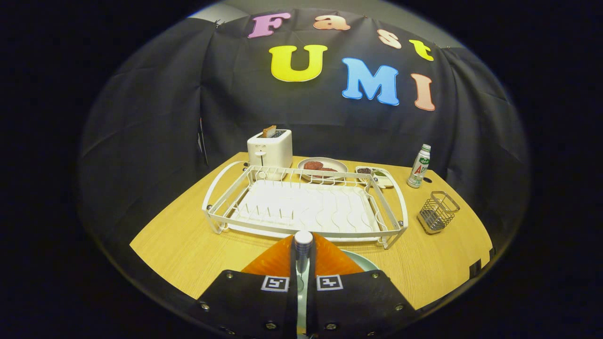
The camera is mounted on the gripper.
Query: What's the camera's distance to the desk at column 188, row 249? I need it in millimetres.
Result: 231 millimetres
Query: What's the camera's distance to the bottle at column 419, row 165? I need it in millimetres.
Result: 496 millimetres
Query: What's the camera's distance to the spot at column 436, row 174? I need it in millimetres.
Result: 671 millimetres
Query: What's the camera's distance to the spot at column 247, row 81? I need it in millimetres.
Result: 678 millimetres
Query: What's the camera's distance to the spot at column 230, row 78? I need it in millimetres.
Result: 658 millimetres
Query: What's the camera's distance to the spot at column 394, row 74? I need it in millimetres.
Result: 614 millimetres
